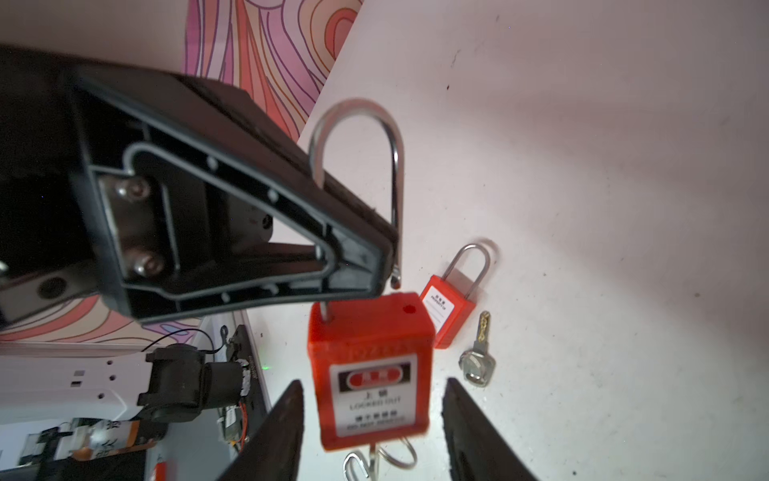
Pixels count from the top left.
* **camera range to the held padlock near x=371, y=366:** 3 inches
